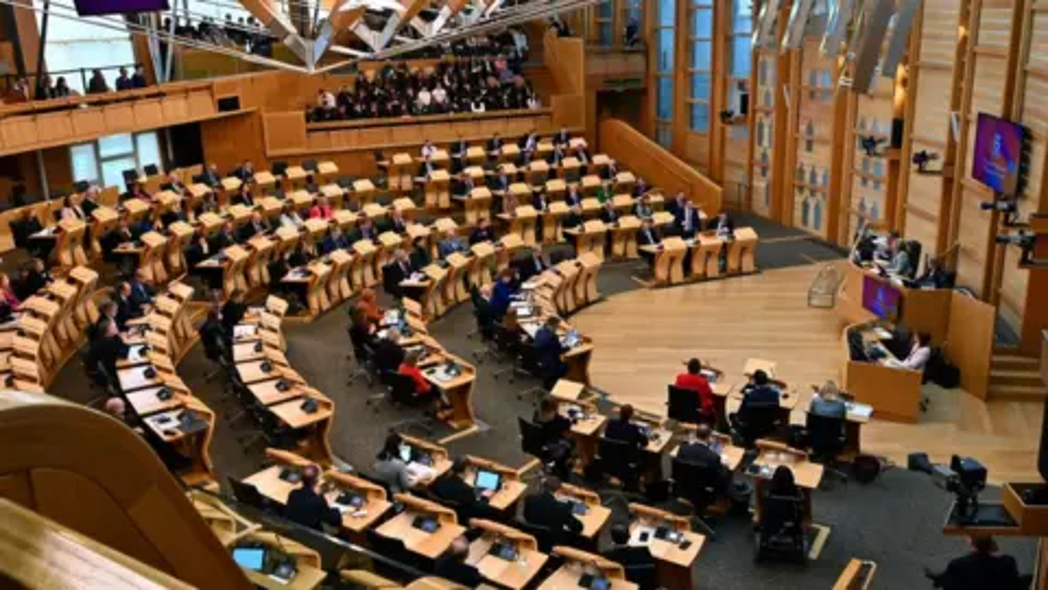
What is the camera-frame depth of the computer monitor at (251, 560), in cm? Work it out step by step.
Edge pixels: (232, 556), (266, 556)
Real span parallel to the image plane ≈ 20.9 cm
Span in pixels = 266 - 232 = 34 px
Focal length ≈ 1010 px
Distance = focal length × real span / span in pixels = 1010 × 20.9 / 34 = 620.9 cm
